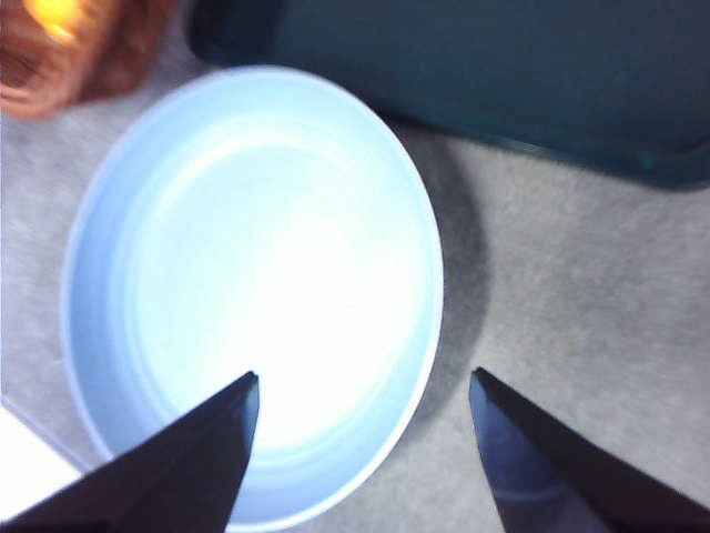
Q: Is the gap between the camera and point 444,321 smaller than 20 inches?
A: Yes.
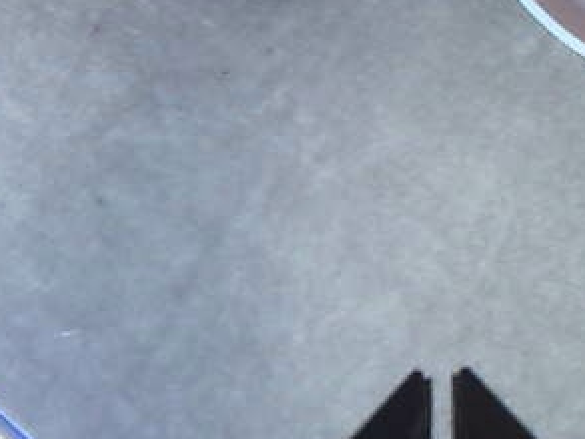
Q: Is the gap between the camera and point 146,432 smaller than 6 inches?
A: No.
